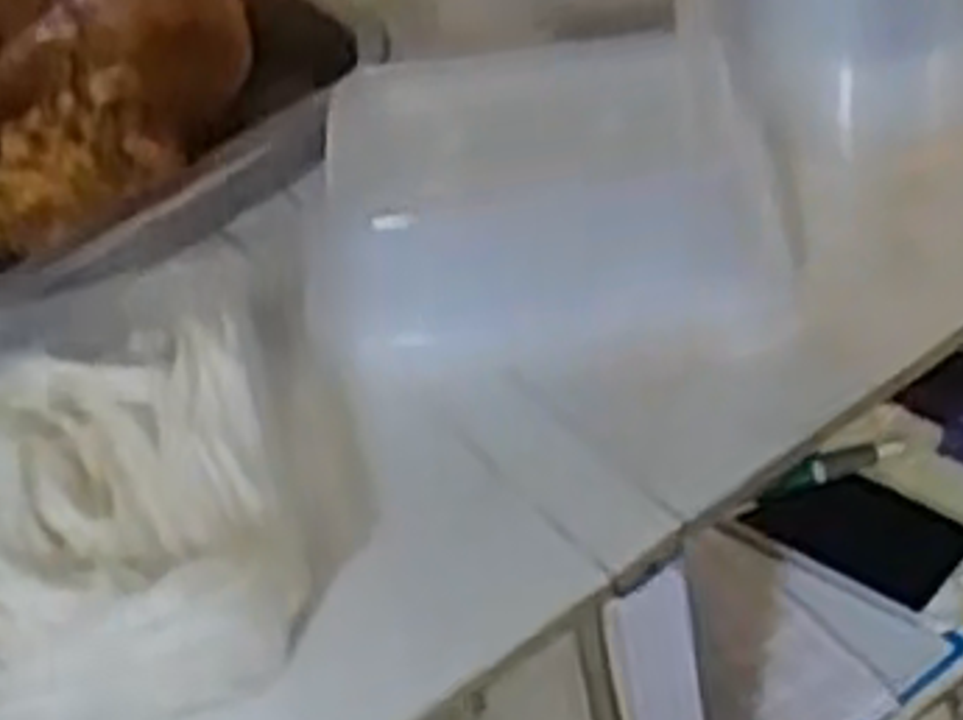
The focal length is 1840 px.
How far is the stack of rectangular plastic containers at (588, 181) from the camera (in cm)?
62.0
